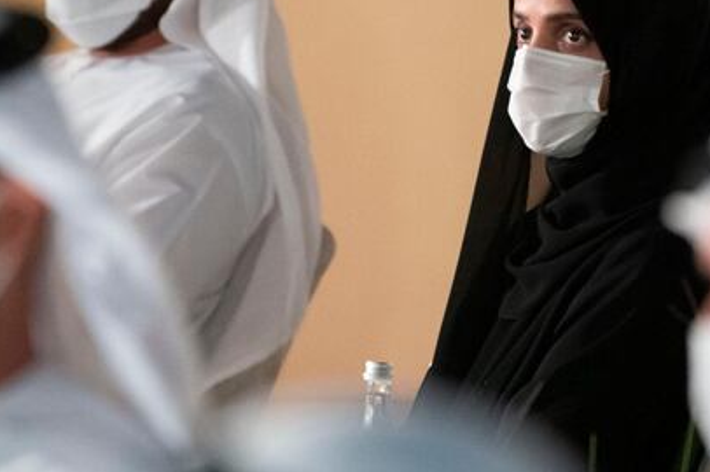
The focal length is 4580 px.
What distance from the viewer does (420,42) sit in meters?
15.0

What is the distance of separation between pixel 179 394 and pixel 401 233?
10.8m

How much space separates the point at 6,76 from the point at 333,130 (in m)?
11.0

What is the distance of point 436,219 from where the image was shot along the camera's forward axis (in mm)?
14961

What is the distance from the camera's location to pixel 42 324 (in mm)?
4520

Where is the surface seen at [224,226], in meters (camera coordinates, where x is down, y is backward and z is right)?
(-0.02, -8.80, -0.25)

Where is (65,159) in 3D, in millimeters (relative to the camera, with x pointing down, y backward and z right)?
(-71, -4298, -271)

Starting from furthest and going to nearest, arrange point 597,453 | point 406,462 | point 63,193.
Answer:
point 597,453, point 63,193, point 406,462

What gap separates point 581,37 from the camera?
29.4 feet

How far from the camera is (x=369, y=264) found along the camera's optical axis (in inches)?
595

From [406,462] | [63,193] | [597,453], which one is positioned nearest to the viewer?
[406,462]

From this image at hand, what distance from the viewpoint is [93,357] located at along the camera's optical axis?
4481 mm

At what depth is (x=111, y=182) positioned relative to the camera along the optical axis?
27.8 ft

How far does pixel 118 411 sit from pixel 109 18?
4741mm

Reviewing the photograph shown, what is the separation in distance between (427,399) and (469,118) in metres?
5.78

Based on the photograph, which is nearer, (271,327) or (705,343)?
(705,343)

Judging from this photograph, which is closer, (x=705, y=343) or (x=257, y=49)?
(x=705, y=343)

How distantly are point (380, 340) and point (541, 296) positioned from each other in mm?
6298

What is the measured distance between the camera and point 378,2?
1512cm

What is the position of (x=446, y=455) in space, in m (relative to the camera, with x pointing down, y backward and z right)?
(0.15, -3.21, 0.06)

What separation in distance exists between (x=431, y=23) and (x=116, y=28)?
5793 millimetres

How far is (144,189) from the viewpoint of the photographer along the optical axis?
8503mm

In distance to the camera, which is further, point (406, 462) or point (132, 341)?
point (132, 341)
